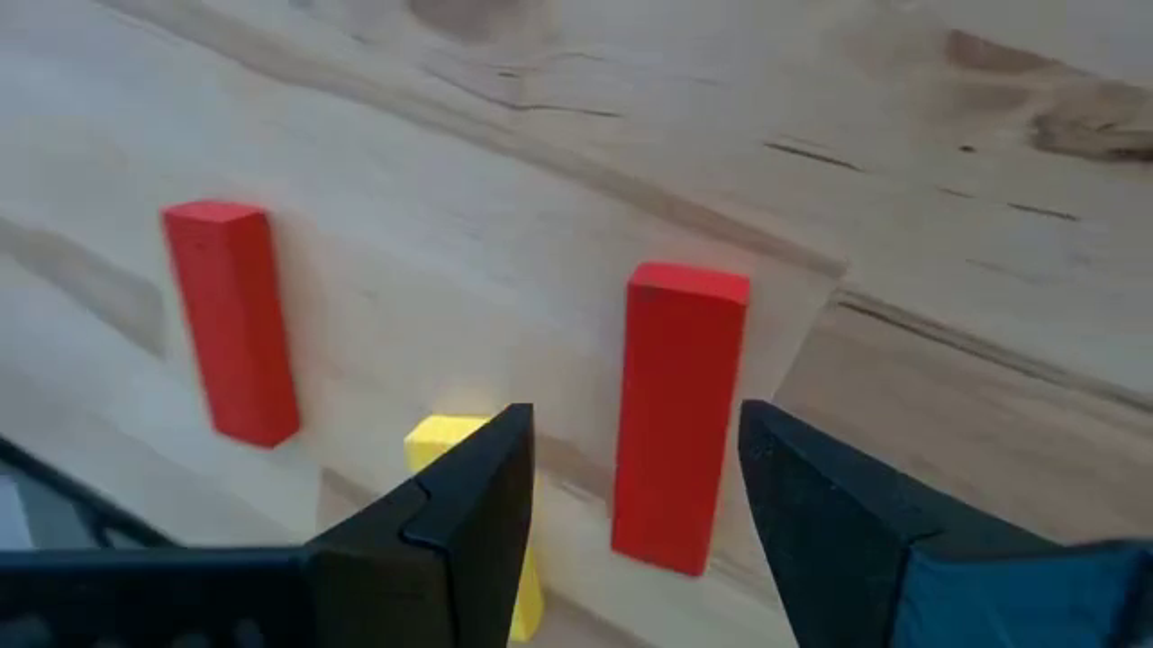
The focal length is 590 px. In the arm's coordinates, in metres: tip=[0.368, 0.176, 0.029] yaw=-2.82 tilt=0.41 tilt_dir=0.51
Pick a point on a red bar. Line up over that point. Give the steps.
Red bar: at (674, 418)
Where the gripper would land: (679, 366)
Offset right in the image ~ 0.001 m
Offset up in the image ~ -0.014 m
Image right, in the arm's axes = (cos(yaw), sin(yaw)) = (cos(-2.82), sin(-2.82)) = (-0.949, -0.316)
Image up, in the arm's axes = (-sin(yaw), cos(yaw)) = (0.316, -0.949)
Move = offset right * image right + offset up * image up = 0.001 * (-0.949, -0.316) + (-0.014) * (0.316, -0.949) = (-0.005, 0.013) m
Goal = tip + move = (0.368, 0.176) + (-0.005, 0.013) = (0.363, 0.189) m
Distance to move = sqrt((-0.005)**2 + 0.013**2) = 0.014 m
Lined up to begin with (within 0.02 m)? 0.014 < 0.02, so yes
